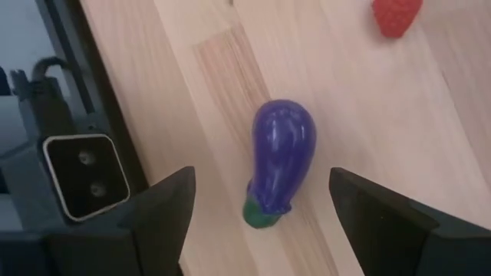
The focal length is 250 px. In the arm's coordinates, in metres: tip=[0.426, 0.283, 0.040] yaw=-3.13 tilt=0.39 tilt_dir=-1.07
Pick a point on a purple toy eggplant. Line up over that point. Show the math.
Purple toy eggplant: at (284, 127)
Going straight down, the gripper lands at: (272, 172)
Offset right in the image ≈ 0.005 m
Offset up in the image ≈ 0.023 m
Image right, in the arm's axes = (cos(yaw), sin(yaw)) = (cos(-3.13), sin(-3.13)) = (-1.000, -0.012)
Image up, in the arm's axes = (-sin(yaw), cos(yaw)) = (0.012, -1.000)
Move = offset right × image right + offset up × image up = 0.005 × (-1.000, -0.012) + 0.023 × (0.012, -1.000) = (-0.005, -0.023) m
Target = tip + move = (0.426, 0.283) + (-0.005, -0.023) = (0.421, 0.260) m
Distance to move = √((-0.005)² + (-0.023)²) = 0.024 m
Already lined up (within 0.02 m)? 0.024 ≥ 0.02, so no
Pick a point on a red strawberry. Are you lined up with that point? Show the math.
Red strawberry: at (396, 11)
Going straight down, the gripper lands at: (272, 172)
Offset right in the image ≈ 0.062 m
Offset up in the image ≈ 0.083 m
Image right, in the arm's axes = (cos(yaw), sin(yaw)) = (cos(-3.13), sin(-3.13)) = (-1.000, -0.012)
Image up, in the arm's axes = (-sin(yaw), cos(yaw)) = (0.012, -1.000)
Move = offset right × image right + offset up × image up = 0.062 × (-1.000, -0.012) + 0.083 × (0.012, -1.000) = (-0.061, -0.084) m
Target = tip + move = (0.426, 0.283) + (-0.061, -0.084) = (0.365, 0.199) m
Distance to move = √((-0.061)² + (-0.084)²) = 0.104 m
Lined up (within 0.02 m)? 0.104 ≥ 0.02, so no
